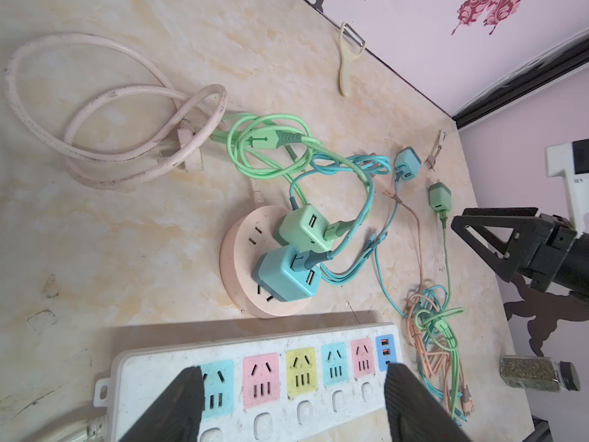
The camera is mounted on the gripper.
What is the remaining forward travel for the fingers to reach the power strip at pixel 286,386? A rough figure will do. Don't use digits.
Ninety-six millimetres
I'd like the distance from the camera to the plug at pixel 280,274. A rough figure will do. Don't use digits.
Two hundred twenty-two millimetres
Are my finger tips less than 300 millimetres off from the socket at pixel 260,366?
Yes
